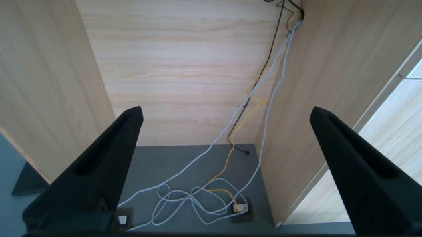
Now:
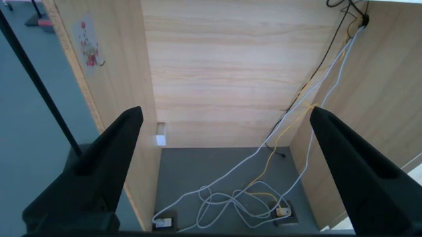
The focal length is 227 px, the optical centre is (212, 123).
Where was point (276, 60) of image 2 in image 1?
[223, 56]
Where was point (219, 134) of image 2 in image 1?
[181, 131]
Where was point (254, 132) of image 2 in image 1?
[216, 129]
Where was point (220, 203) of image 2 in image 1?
[177, 200]
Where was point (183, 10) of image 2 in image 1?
[120, 7]
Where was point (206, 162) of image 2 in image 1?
[169, 159]
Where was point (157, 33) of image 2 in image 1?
[98, 31]
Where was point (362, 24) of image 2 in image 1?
[301, 18]
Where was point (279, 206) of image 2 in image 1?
[235, 202]
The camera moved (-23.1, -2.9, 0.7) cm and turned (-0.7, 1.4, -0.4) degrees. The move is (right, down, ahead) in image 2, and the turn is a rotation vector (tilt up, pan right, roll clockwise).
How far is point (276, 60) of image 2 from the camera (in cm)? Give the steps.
In image 1: (223, 56)
Lens distortion: small
Corrected for the turn = (223, 56) rotated by (0.7, -1.4, 0.4) degrees = (218, 53)
Disparity in x = 218 - 276 = -58 px
Pixels from centre = 218 - 212 = 6 px
Depth = (focal length × move right - pixels from centre × move ahead) / disparity = (227 × (-23.1) - 6 × 0.7) / (-58) = (-5243.7 - 4.2) / (-58) = -5247.9 / (-58) = 90.5 cm
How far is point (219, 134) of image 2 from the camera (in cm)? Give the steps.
In image 1: (181, 131)
Lens distortion: small
Corrected for the turn = (181, 131) rotated by (0.7, -1.4, 0.4) degrees = (175, 128)
Disparity in x = 175 - 219 = -44 px
Pixels from centre = 175 - 212 = -37 px
Depth = (focal length × move right - pixels from centre × move ahead) / disparity = (227 × (-23.1) - (-37) × 0.7) / (-44) = (-5243.7 - (-25.9)) / (-44) = -5217.8 / (-44) = 118.6 cm
